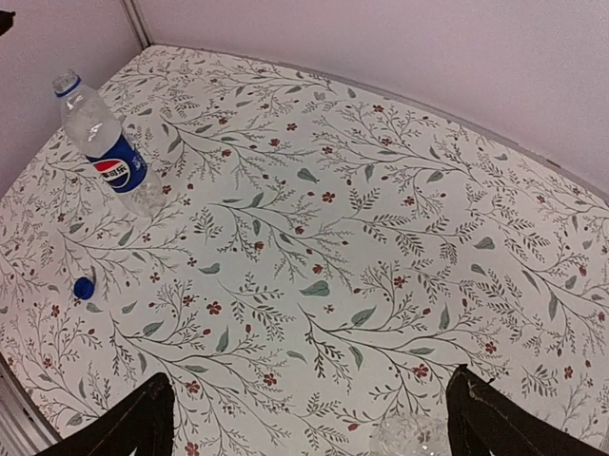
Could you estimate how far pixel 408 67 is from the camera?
474mm

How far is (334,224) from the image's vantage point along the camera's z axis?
40.3cm

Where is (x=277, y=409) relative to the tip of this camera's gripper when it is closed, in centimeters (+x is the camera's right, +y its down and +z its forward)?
(-3.1, 14.1, 20.9)

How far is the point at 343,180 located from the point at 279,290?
17.3 cm

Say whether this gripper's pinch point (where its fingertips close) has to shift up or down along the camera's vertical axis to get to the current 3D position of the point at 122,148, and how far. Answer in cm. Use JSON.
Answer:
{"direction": "up", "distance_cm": 14.0}

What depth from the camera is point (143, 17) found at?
632mm

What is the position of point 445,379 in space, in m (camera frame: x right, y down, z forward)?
(0.153, 0.168, 0.305)

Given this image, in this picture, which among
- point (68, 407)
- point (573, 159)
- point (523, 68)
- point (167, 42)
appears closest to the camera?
point (68, 407)

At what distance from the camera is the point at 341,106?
505 millimetres

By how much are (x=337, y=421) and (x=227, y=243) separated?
24.6cm

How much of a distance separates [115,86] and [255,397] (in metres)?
0.686

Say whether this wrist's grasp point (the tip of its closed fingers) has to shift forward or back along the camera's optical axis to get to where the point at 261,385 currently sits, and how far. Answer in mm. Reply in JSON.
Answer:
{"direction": "forward", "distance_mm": 222}

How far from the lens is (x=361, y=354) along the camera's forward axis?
326 mm

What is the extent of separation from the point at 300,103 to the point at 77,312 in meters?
0.470

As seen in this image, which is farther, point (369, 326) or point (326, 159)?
point (326, 159)

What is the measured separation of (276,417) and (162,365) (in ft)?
0.473

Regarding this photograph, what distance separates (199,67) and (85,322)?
52.1 cm

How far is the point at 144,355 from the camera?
0.332m

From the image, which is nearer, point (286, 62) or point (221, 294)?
point (221, 294)

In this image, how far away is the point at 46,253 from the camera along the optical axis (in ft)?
1.329

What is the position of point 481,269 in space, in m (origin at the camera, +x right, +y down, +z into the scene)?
(0.218, 0.054, 0.363)

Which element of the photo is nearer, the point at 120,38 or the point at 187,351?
the point at 187,351

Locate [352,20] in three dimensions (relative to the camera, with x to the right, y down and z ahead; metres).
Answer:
(0.075, -0.332, 0.448)

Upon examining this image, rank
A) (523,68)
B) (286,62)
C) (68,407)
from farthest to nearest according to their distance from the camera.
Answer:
1. (286,62)
2. (523,68)
3. (68,407)

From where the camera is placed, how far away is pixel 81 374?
1.043 ft

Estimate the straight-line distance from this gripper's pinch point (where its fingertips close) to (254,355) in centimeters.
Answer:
26.0

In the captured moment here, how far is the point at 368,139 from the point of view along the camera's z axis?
0.468 m
